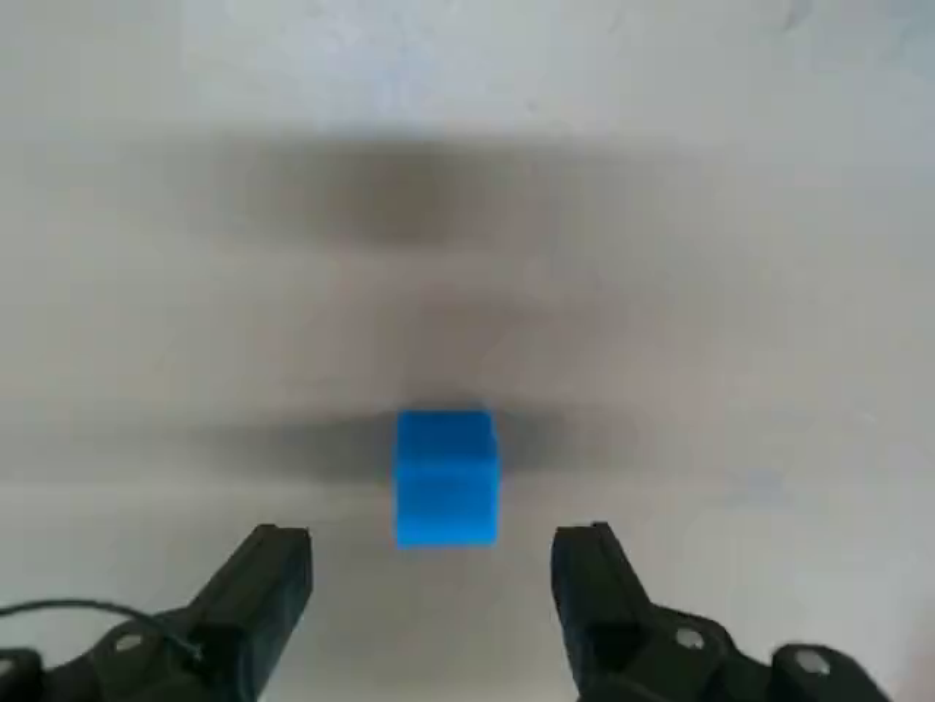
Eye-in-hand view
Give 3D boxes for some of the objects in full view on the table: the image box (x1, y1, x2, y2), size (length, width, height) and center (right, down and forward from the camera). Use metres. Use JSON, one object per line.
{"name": "blue cube", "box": [394, 410, 500, 548], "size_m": [0.036, 0.035, 0.037], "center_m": [-0.008, 0.045, 0.210]}

